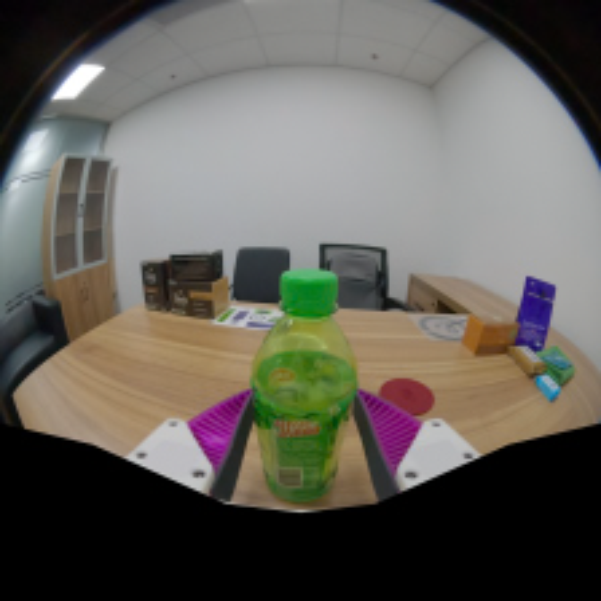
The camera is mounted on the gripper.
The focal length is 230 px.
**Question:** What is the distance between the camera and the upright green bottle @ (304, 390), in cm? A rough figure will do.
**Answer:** Somewhere near 11 cm.

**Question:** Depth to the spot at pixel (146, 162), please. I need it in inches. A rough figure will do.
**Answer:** It's 59 in away.

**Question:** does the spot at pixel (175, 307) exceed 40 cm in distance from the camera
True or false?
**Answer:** true

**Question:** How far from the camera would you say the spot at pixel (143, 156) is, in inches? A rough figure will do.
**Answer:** Estimated at 58 in.

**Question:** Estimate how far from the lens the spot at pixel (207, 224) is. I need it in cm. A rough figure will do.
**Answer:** It's 165 cm away.

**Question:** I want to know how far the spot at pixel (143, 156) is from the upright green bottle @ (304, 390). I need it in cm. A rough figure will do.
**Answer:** Roughly 244 cm in a straight line.

